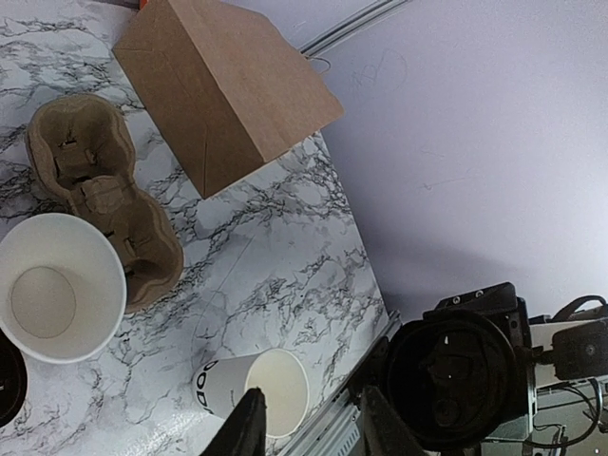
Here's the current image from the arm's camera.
Q1. If one arm comes in from the left edge of the photo and another from the right, which arm is farther from the cup, left or right?
A1. right

Q2. Placing a thin print of this photo face up on a lightbox and looking down, which side would the cup appear on: left or right?
A2. left

